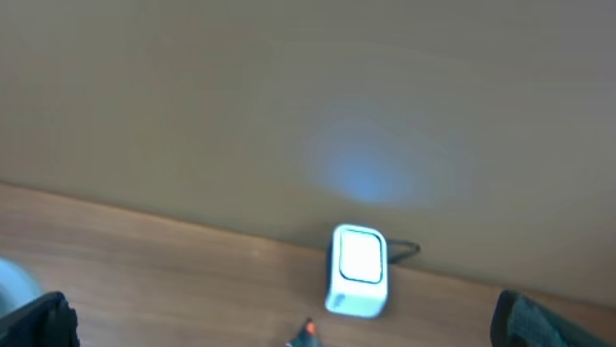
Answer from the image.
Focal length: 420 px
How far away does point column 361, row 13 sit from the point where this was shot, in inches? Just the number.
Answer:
19.3
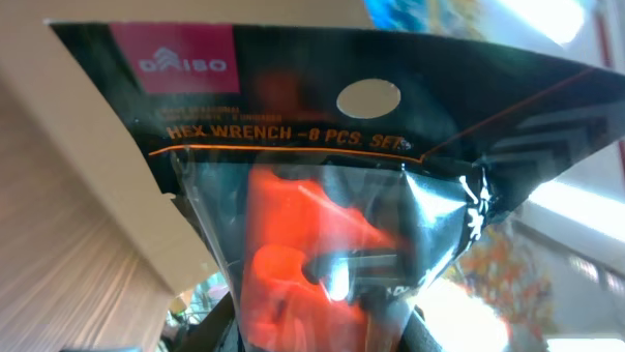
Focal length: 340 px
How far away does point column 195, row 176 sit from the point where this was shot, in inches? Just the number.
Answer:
3.1
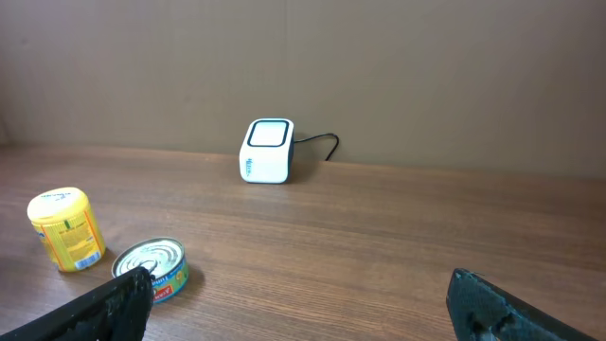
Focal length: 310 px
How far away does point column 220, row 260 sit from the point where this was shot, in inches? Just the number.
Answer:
14.9
